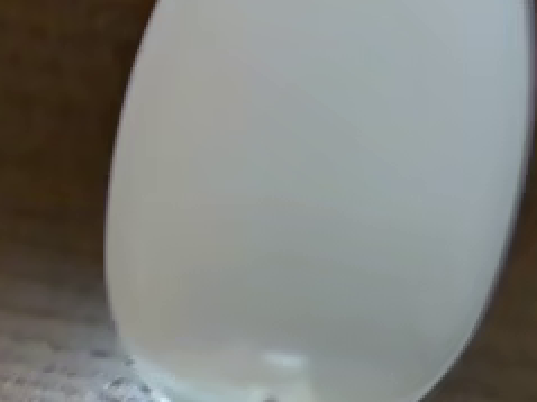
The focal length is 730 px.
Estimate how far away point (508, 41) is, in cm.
6.2
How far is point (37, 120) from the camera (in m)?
0.07
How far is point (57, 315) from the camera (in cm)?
7.7
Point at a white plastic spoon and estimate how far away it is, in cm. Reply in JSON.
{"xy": [324, 129], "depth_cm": 6.5}
